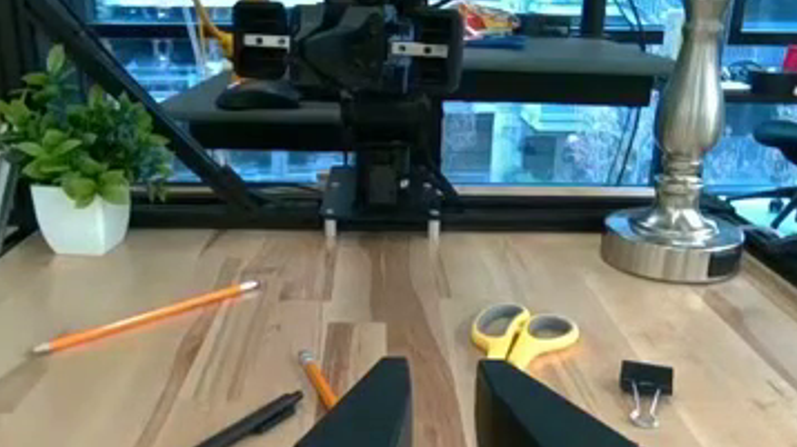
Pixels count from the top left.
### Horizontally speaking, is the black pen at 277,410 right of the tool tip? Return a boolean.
false

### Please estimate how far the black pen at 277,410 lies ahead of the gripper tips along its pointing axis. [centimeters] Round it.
28 centimeters along the approach axis.

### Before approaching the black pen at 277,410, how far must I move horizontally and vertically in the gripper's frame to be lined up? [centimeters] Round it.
It's 7 centimeters to the left and 18 centimeters down in the gripper's frame.

